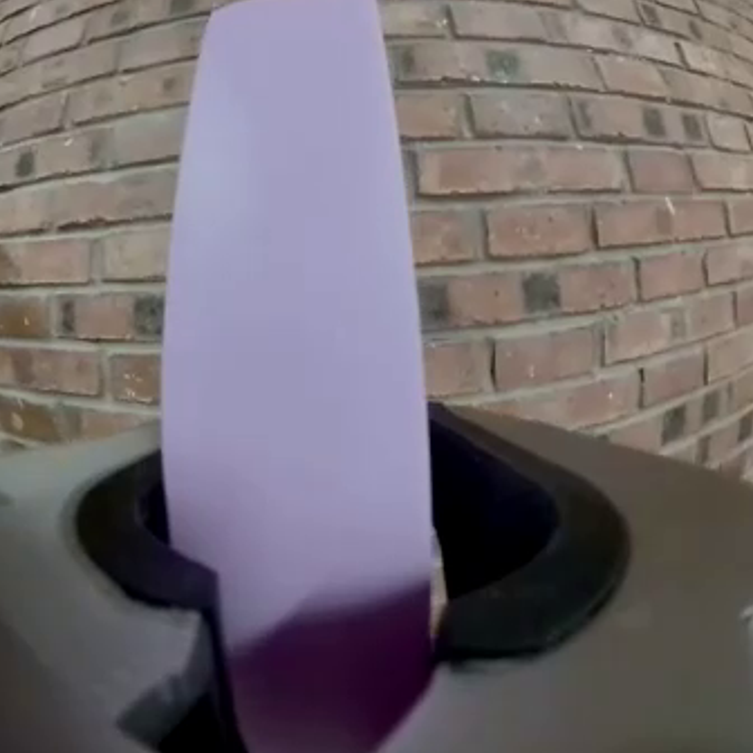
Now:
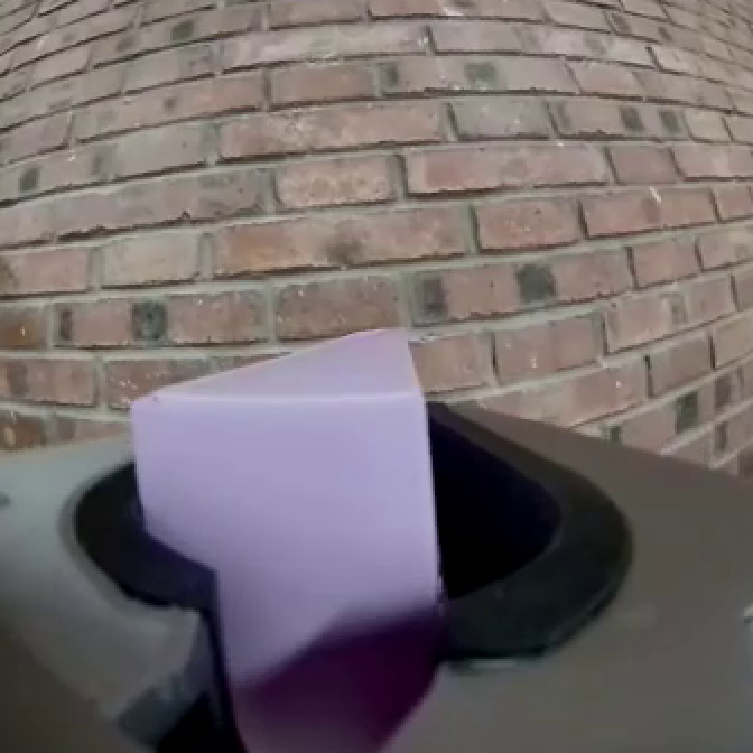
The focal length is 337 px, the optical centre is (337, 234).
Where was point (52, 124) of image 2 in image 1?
[46, 104]
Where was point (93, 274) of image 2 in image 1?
[93, 266]
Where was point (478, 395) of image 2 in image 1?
[474, 401]
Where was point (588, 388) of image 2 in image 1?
[581, 398]
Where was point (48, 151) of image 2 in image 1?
[43, 134]
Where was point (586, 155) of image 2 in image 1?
[604, 159]
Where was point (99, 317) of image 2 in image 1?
[101, 310]
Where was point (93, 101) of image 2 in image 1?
[88, 80]
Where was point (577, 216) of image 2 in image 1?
[589, 224]
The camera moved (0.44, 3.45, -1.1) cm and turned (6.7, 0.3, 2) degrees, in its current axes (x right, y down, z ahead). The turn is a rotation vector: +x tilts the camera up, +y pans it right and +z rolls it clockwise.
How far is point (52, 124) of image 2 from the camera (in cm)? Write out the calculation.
In image 1: (46, 104)
Lens distortion: too large to triangulate
Depth by eye ≈ 35.0 cm
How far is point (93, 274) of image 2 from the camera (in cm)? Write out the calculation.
In image 1: (93, 266)
Lens distortion: too large to triangulate
Depth by eye ≈ 30.1 cm
